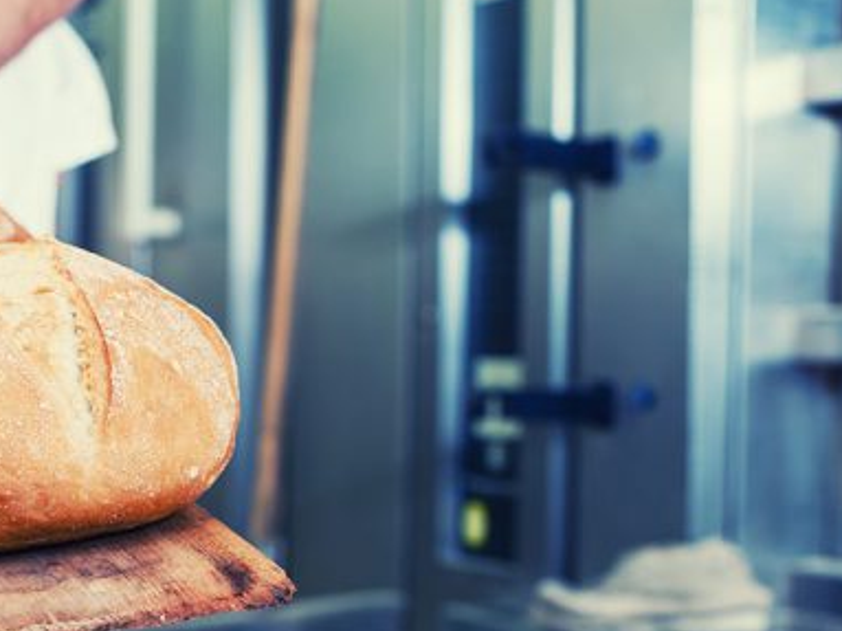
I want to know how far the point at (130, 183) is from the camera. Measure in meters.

3.814m

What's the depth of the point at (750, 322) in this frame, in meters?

2.855m

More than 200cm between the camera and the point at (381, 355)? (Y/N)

Y

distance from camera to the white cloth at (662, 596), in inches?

105.5in

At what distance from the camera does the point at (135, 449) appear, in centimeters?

152.4cm

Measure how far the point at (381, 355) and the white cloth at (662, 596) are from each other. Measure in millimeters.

792mm

